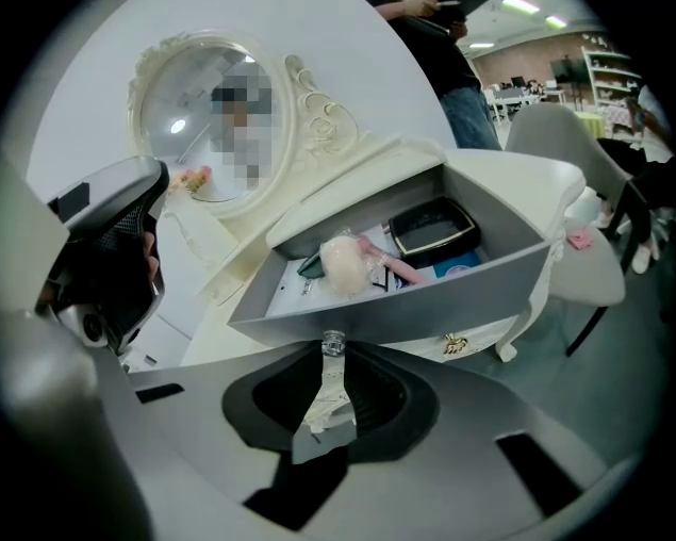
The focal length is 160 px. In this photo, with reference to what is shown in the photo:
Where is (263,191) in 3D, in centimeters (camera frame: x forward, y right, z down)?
(39.1, -20.5, -21.8)

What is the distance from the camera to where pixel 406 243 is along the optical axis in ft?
0.429

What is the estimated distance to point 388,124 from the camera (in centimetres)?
34.1

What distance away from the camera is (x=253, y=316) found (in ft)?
0.579

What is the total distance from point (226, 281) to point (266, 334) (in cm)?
37.4

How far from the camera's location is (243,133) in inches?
12.88

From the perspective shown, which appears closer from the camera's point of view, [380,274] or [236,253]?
[380,274]

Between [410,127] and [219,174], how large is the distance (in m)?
0.608

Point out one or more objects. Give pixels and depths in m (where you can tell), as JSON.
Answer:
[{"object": "pale puff", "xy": [342, 262], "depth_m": 0.136}, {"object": "black tray", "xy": [432, 228], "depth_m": 0.125}, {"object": "glass knob", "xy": [332, 342]}, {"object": "drawer", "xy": [424, 300]}]

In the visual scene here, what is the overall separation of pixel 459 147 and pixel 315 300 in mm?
713

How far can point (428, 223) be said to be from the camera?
0.133 metres

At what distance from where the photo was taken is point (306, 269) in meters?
0.195

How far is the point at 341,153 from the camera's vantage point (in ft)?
1.203

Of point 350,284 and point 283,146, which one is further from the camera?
point 283,146

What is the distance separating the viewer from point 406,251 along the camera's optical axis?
4.99 inches

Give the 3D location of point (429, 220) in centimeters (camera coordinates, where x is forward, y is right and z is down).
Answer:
(13.3, 8.5, -4.6)

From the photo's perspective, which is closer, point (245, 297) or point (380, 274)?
point (380, 274)

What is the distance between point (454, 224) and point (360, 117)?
40.8cm
